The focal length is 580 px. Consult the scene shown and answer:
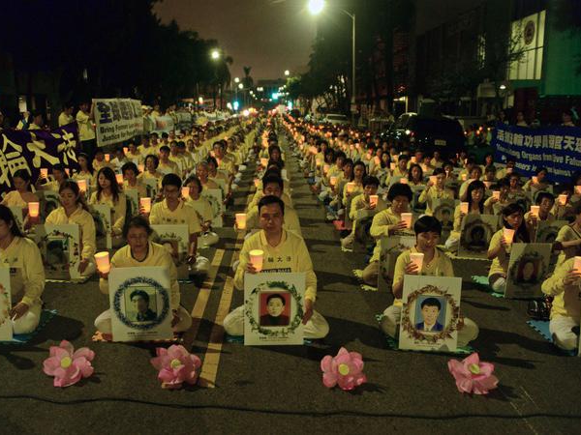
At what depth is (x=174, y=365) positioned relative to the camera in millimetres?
4801

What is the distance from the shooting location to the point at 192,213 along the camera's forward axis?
26.7ft

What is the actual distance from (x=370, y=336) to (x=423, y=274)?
2.87ft

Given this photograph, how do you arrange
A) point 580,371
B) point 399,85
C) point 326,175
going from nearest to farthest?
point 580,371 < point 326,175 < point 399,85

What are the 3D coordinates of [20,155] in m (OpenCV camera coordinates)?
(-6.06, -1.40, 12.72)

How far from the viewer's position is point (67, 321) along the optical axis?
6.37 metres

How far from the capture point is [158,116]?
1320 inches

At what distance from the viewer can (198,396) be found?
473 centimetres

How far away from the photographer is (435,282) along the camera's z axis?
5312 mm

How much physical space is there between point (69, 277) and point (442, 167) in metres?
8.70

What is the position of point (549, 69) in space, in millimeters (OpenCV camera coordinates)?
(15114, -8684, 34328)

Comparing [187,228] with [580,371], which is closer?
[580,371]

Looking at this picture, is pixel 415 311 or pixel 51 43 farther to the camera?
pixel 51 43

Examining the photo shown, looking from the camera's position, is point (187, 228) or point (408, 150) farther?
point (408, 150)

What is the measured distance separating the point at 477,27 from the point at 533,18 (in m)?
8.77

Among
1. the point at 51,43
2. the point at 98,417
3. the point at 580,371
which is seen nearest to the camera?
the point at 98,417

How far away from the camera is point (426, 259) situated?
5.94 meters

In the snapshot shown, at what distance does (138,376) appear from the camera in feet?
16.4

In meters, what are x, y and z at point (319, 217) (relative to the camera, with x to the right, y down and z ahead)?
(0.65, -0.01, 13.30)

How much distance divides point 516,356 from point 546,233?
3327 millimetres

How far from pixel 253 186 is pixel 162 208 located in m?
10.2

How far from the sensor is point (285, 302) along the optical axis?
5334 millimetres

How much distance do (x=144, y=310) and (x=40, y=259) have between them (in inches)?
54.5
